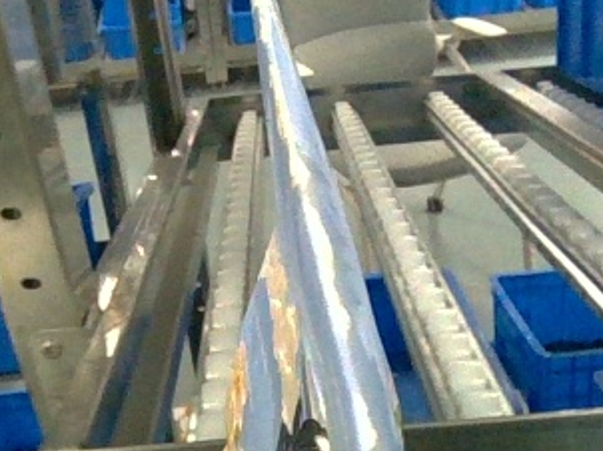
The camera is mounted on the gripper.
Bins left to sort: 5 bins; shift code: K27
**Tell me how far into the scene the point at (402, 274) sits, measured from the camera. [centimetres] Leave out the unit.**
66.8

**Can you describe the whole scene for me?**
A metal rack with several rows of pale rollers stretches away from the camera, and a shiny, reflective object stands in front of it. Blue plastic bins sit below and around the rack. A light-coloured chair can be seen behind it.

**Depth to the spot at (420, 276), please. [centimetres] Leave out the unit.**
65.6

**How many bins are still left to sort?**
There are 5 bins left to sort.

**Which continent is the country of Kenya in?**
Kenya is in Africa.

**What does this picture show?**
It shows a shiny, reflective object in front of a metal roller rack, with blue plastic bins and a chair in the surroundings.

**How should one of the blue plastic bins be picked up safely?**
Grip it firmly with both hands on opposite sides and keep it level so nothing spills out.

